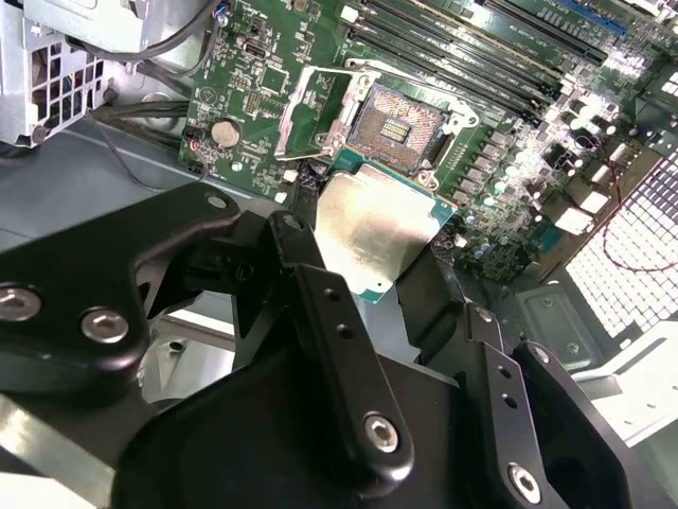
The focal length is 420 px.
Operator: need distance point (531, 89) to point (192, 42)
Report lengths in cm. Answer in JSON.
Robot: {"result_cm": 23.3}
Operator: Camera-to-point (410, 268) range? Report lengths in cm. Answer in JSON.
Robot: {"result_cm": 15.2}
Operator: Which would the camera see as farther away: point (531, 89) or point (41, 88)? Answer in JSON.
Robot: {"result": "point (531, 89)"}
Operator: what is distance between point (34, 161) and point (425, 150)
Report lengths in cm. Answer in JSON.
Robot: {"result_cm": 26.3}
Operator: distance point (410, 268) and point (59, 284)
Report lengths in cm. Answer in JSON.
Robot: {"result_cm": 11.1}
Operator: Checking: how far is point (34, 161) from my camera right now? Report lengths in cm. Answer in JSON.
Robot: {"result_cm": 26.5}
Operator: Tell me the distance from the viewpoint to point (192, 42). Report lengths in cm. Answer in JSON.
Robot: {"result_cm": 28.4}
